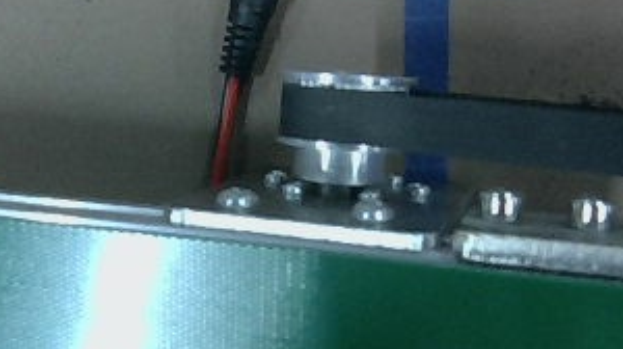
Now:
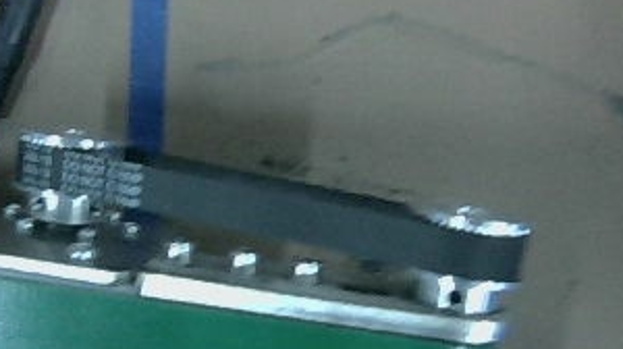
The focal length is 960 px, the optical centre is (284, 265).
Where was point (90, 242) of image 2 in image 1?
[378, 202]
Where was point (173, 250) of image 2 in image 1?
[492, 203]
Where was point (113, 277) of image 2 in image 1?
[418, 241]
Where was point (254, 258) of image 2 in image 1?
[606, 209]
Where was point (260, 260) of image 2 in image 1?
[615, 212]
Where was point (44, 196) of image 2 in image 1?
[317, 148]
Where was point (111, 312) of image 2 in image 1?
[416, 287]
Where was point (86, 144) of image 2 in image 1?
[365, 81]
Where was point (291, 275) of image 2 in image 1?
out of view
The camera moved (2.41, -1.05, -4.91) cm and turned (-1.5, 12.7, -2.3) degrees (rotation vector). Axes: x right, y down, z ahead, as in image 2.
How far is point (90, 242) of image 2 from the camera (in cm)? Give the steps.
Match in image 1: (378, 202)
Lens distortion: small
Corrected for the turn = (378, 202) rotated by (1.5, -12.7, 2.3) degrees = (167, 176)
Shift in x = 167 - 90 = 77 px
Pixels from centre = 167 - 284 = -117 px
Depth = (focal length * move right - pixels from centre * move ahead) / shift = (960 * 2.41 - (-117) * (-4.91)) / 77 = (2313.6 - 574.47) / 77 = 1739.13 / 77 = 22.6 cm
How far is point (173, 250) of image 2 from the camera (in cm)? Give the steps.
Match in image 1: (492, 203)
Lens distortion: small
Corrected for the turn = (492, 203) rotated by (1.5, -12.7, 2.3) degrees = (279, 183)
Shift in x = 279 - 173 = 106 px
Pixels from centre = 279 - 284 = -5 px
Depth = (focal length * move right - pixels from centre * move ahead) / shift = (960 * 2.41 - (-5) * (-4.91)) / 106 = (2313.6 - 24.55) / 106 = 2289.05 / 106 = 21.6 cm
